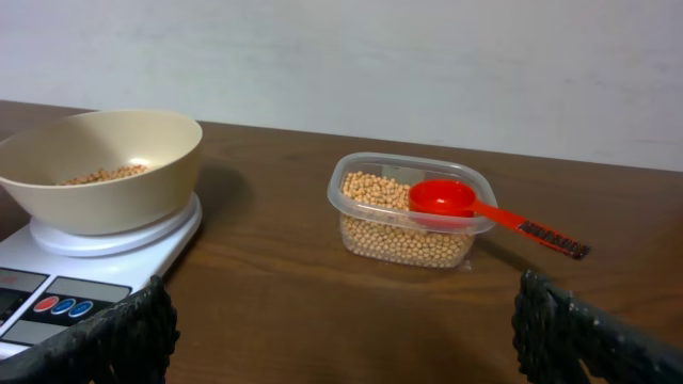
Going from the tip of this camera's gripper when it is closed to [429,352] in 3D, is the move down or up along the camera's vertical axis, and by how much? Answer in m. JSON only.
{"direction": "down", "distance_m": 0.091}

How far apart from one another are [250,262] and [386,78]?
37.8 cm

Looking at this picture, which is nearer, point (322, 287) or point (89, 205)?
point (89, 205)

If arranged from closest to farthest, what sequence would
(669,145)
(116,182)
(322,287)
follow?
1. (116,182)
2. (322,287)
3. (669,145)

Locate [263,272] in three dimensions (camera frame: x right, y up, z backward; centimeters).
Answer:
(-7.2, -7.9, -33.0)

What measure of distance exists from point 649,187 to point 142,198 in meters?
0.665

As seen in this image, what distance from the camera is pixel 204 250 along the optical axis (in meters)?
0.353

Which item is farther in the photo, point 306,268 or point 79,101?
point 79,101

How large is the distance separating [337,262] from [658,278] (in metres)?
0.322

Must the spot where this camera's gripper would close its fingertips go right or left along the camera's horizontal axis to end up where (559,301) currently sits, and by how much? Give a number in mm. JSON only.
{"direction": "right", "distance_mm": 49}

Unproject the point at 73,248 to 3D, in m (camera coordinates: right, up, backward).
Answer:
(-0.223, -0.049, -0.289)

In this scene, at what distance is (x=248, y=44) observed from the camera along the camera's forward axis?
1.835 ft

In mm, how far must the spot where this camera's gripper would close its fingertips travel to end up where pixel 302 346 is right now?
194

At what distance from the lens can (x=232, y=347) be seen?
26.3 centimetres

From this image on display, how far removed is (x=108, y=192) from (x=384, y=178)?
0.867 ft

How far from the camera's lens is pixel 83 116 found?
364 mm

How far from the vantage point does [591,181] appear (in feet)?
1.696

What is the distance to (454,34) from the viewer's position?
525 millimetres

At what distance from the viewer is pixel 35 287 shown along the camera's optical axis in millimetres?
276

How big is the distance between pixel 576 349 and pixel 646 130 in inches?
27.52

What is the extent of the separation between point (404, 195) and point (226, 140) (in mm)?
343

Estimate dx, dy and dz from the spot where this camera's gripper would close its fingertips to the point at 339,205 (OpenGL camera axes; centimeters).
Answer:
(0.2, 2.1, -22.0)

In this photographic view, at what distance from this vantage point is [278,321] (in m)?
0.284

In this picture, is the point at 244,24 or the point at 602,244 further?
the point at 244,24

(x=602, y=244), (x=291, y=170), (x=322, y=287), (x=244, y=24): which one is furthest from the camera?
(x=244, y=24)

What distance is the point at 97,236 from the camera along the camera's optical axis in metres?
0.292

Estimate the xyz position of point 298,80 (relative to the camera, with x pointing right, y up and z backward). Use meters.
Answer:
(-0.067, 0.184, -0.581)
